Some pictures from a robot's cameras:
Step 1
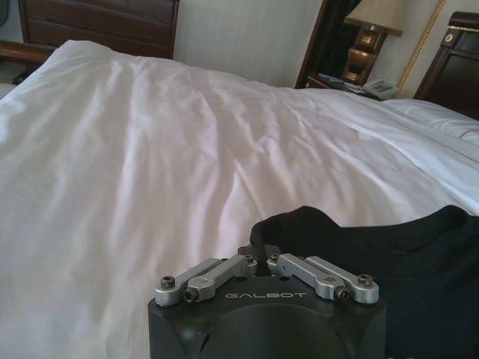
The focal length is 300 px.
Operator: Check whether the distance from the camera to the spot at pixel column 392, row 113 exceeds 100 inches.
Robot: no
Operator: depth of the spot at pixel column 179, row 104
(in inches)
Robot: 32.1 inches
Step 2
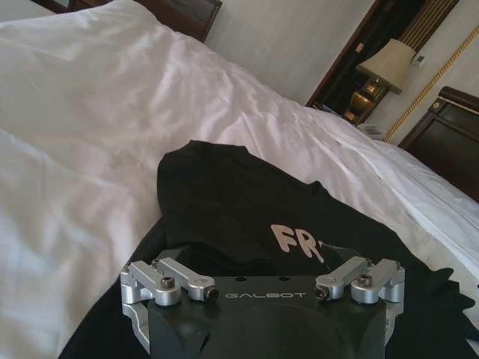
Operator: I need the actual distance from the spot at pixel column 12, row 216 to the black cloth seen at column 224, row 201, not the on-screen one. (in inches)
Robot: 8.2 inches
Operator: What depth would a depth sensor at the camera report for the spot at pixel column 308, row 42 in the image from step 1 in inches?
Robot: 133.0 inches
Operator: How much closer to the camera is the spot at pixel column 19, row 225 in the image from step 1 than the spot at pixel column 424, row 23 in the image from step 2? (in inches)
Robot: 85.9 inches
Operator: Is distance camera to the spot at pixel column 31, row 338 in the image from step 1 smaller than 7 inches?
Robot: no
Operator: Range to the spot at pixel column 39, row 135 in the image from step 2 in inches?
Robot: 10.9 inches
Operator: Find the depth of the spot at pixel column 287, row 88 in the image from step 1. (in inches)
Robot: 60.7 inches
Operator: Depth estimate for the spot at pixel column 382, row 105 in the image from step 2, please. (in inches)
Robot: 104.1 inches
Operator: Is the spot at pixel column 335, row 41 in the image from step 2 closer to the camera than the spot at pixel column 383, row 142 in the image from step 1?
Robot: no
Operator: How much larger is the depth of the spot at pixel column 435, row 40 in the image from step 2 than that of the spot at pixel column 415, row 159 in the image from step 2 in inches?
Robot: 18.4 inches
